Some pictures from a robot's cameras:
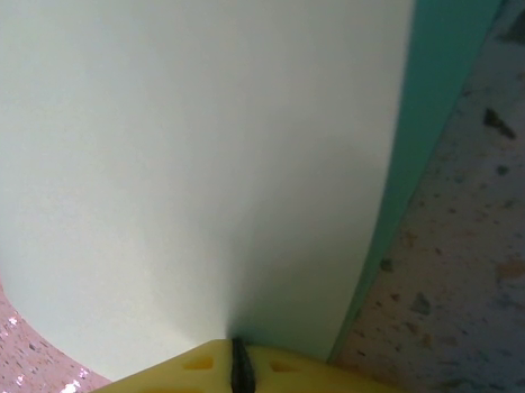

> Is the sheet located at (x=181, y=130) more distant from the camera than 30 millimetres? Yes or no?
Yes
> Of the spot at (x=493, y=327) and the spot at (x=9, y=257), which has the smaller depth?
Looks like the spot at (x=493, y=327).
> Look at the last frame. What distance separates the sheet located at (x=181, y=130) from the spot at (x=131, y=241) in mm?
~31 millimetres
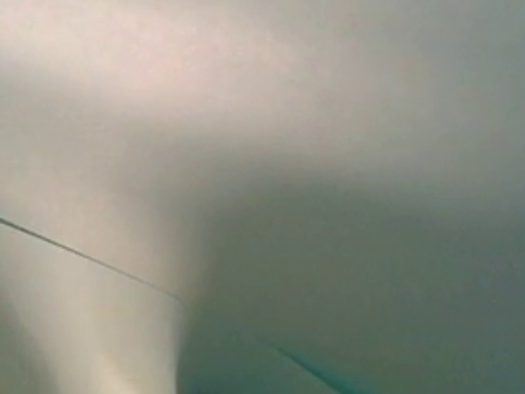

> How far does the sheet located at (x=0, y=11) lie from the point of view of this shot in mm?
Somewhere near 83 millimetres.
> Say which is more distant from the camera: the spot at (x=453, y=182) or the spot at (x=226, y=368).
The spot at (x=226, y=368) lies farther out.
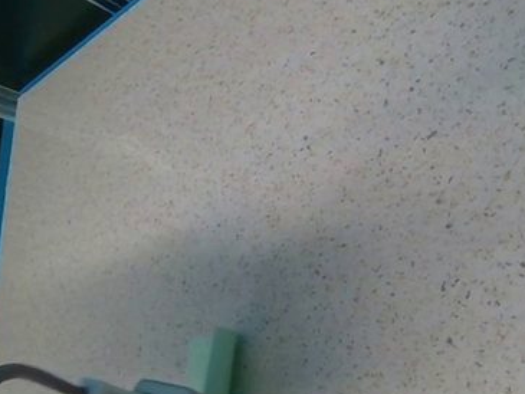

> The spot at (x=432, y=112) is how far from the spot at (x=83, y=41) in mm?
610 millimetres or so.
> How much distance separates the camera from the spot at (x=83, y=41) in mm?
The depth is 825 millimetres.
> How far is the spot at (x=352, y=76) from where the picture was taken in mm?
Maybe 417 millimetres.
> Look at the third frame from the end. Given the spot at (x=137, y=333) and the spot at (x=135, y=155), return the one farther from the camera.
Probably the spot at (x=137, y=333).
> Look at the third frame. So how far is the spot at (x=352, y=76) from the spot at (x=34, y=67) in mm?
Roughly 639 millimetres in a straight line.
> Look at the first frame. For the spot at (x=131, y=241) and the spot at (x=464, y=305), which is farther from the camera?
It's the spot at (x=131, y=241).
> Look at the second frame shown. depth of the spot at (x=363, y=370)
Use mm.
Approximately 76 millimetres.
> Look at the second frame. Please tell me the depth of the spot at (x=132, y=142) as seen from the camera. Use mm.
Looks like 80 millimetres.
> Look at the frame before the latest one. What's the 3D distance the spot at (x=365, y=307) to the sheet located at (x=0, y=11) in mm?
About 52 millimetres.
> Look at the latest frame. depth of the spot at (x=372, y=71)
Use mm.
Maybe 403 millimetres.
